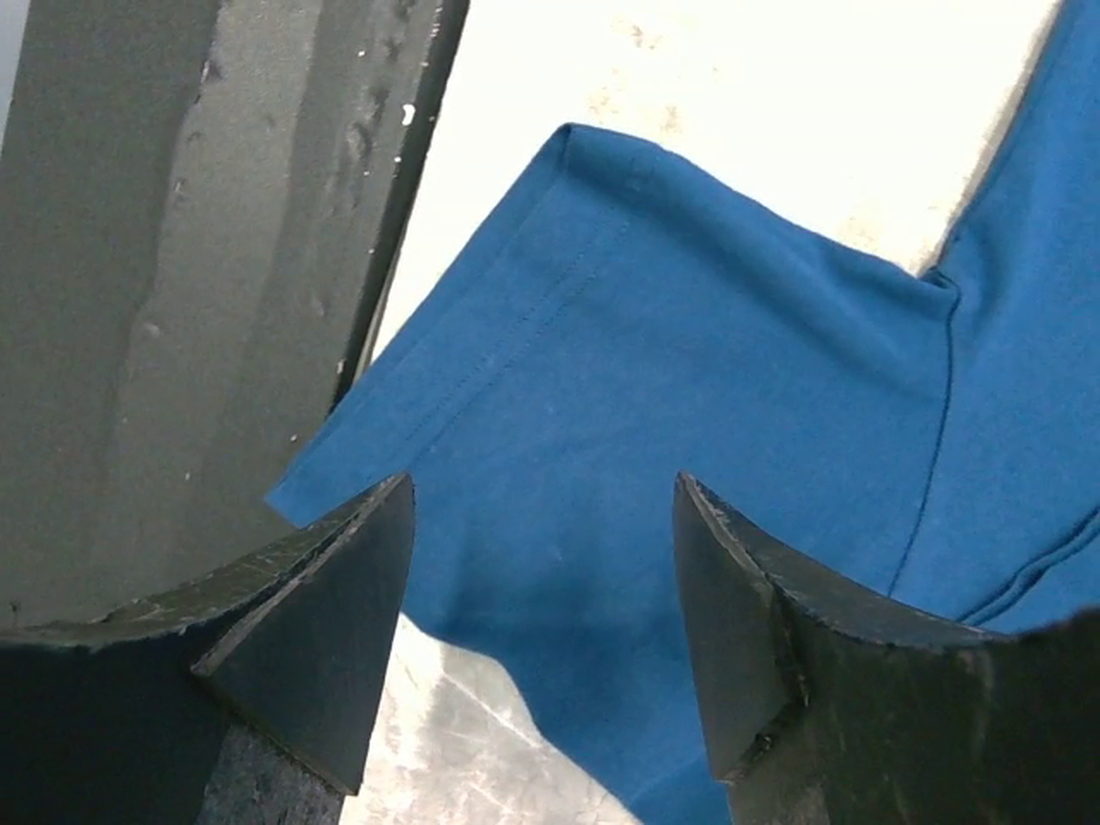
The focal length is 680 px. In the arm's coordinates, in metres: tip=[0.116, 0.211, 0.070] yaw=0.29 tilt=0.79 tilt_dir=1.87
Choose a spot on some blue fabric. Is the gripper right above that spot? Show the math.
Blue fabric: pixel (636, 327)
Spot straight below the gripper: (549, 452)
Error right in the image ≈ 0.026 m
Error up in the image ≈ 0.038 m
Image right, in the arm's axes = (cos(yaw), sin(yaw)) = (cos(0.29), sin(0.29)) = (0.958, 0.286)
Image up, in the arm's axes = (-sin(yaw), cos(yaw)) = (-0.286, 0.958)
Move = error right × image right + error up × image up = 0.026 × (0.958, 0.286) + 0.038 × (-0.286, 0.958) = (0.014, 0.044) m
Goal = tip + move = (0.116, 0.211) + (0.014, 0.044) = (0.130, 0.255) m
Distance to move = √(0.014² + 0.044²) = 0.046 m
Lined up (within 0.02 m)? 0.046 ≥ 0.02, so no
